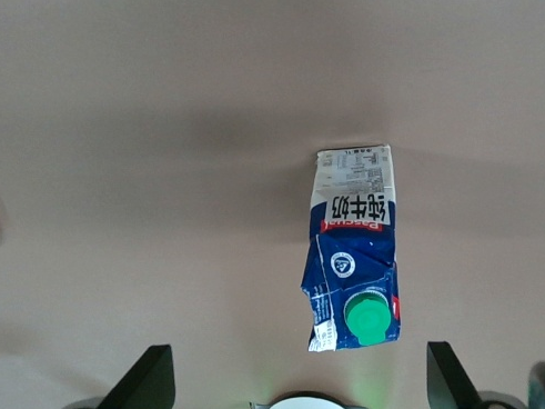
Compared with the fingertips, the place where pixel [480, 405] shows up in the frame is lower.
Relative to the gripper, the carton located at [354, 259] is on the right.
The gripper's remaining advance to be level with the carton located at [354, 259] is 134 mm.
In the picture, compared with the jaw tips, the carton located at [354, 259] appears higher.
